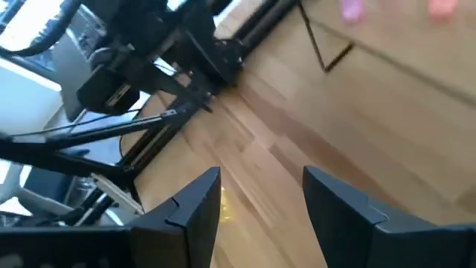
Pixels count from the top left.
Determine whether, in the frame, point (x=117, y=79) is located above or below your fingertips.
above
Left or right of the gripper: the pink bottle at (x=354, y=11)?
right
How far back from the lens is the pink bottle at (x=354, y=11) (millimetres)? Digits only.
290
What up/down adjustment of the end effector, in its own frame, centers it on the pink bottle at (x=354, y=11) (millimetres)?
up by 93
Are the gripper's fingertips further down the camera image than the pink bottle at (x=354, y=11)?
yes
